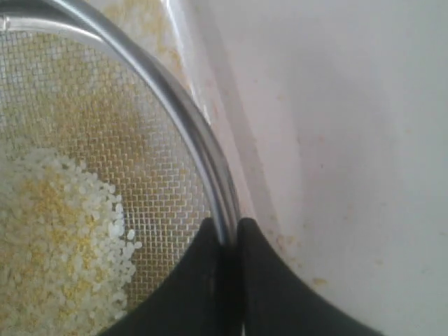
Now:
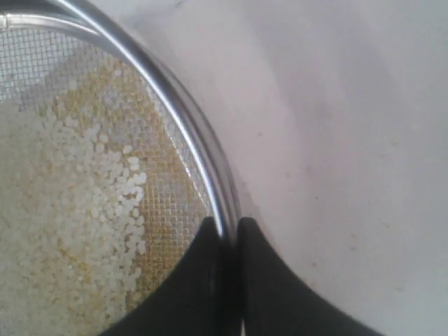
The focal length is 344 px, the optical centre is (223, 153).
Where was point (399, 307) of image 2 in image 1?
[368, 291]
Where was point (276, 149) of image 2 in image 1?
[289, 122]
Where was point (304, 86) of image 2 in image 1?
[331, 66]
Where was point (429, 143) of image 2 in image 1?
[434, 146]
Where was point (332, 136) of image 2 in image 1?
[346, 120]
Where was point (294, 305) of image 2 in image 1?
on the gripper
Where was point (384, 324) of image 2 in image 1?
[351, 304]
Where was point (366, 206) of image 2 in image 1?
[362, 193]
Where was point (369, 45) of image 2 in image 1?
[403, 41]
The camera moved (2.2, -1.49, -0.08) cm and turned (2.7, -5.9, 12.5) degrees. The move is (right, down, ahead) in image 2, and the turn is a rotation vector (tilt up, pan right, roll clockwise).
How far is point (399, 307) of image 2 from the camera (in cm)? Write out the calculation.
In image 1: (368, 291)
Lens distortion: small
With the camera's turn undone = (368, 291) rotated by (-2.7, 5.9, -12.5) degrees = (446, 277)
Shift in x = 446 - 399 = 47 px
Pixels from centre = 446 - 223 = 223 px
Depth = (focal length * move right - pixels from centre * move ahead) / shift = (344 * 2.2 - 223 * (-0.08)) / 47 = (756.8 - (-17.84)) / 47 = 774.64 / 47 = 16.5 cm
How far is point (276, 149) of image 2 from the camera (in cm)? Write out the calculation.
In image 1: (289, 122)
Lens distortion: small
With the camera's turn undone = (289, 122) rotated by (-2.7, 5.9, -12.5) degrees = (319, 120)
Shift in x = 319 - 276 = 43 px
Pixels from centre = 319 - 223 = 96 px
Depth = (focal length * move right - pixels from centre * move ahead) / shift = (344 * 2.2 - 96 * (-0.08)) / 43 = (756.8 - (-7.68)) / 43 = 764.48 / 43 = 17.8 cm
